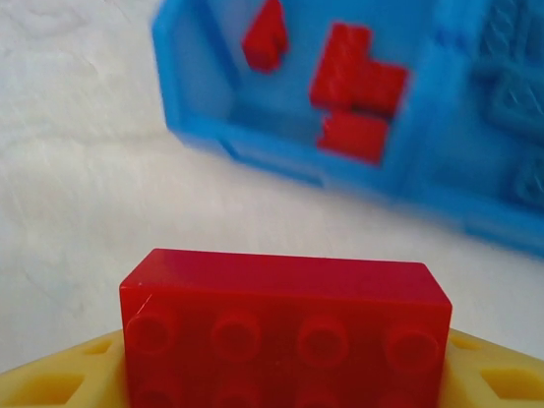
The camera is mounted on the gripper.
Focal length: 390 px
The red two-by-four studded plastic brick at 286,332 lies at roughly 7 cm from the camera.
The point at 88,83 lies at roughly 34 cm from the camera.
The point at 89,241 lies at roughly 30 cm from the camera.
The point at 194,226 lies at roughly 29 cm from the camera.
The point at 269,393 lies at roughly 8 cm from the camera.
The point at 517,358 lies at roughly 7 cm from the camera.
